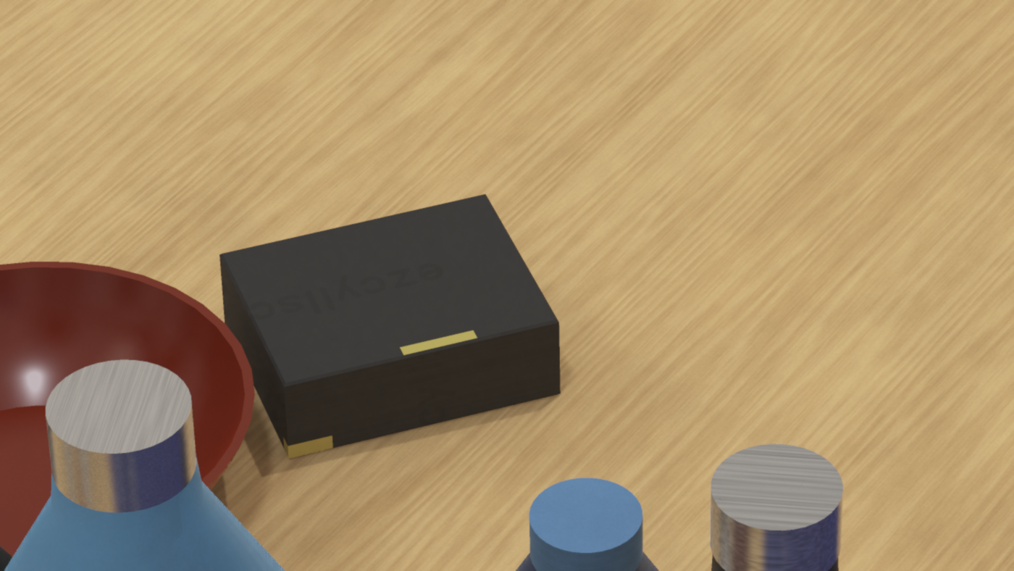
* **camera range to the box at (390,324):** 1.40 m
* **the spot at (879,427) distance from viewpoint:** 1.40 m
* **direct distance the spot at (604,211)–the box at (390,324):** 0.12 m
